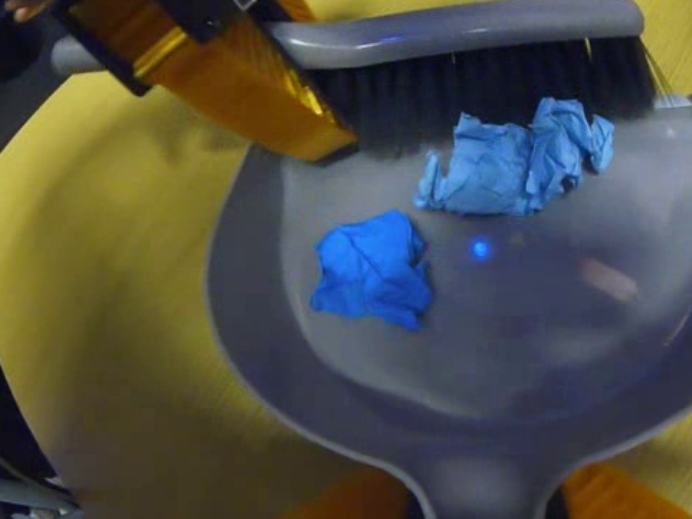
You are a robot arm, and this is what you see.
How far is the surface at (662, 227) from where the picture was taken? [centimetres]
about 13.8 cm
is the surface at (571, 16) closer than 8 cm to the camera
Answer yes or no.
no
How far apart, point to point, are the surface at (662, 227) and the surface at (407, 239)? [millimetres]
about 97 mm
